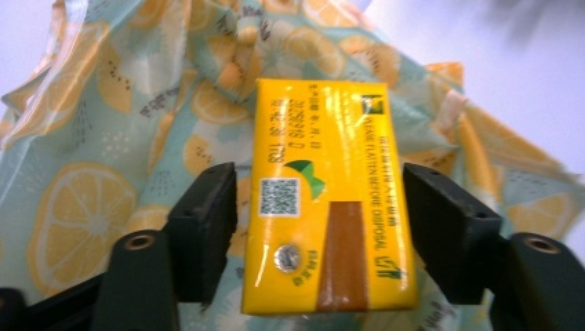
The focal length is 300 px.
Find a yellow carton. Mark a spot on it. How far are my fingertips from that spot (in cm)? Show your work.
Where the fingertips would meet: pixel (318, 185), depth ≈ 11.4 cm
Yellow carton: pixel (330, 264), depth ≈ 7.5 cm
Ahead = object depth - fingertip depth = 7.5 - 11.4 = -3.9 cm
Right of the fingertips ≈ 0.0 cm
Down from the fingertips ≈ 1.7 cm
Distance = √(ahead² + right² + down²) = √((-3.9)² + 0.0² + 1.7²) = 4.3 cm
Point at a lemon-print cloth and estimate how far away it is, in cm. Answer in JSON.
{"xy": [130, 111], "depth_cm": 12.9}
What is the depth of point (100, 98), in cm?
11.6
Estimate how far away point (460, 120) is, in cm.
12.5
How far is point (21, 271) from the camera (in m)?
0.085
